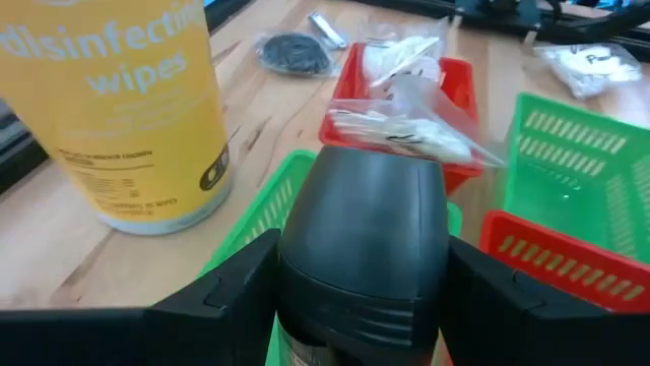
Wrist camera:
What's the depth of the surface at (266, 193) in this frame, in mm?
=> 190 millimetres.
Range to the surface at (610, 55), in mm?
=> 390 millimetres.
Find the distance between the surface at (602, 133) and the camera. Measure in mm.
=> 274 millimetres.
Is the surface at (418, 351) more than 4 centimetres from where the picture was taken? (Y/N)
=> Y.
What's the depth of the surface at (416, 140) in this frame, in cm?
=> 19.6 centimetres.
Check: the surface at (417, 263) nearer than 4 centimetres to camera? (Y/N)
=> N.
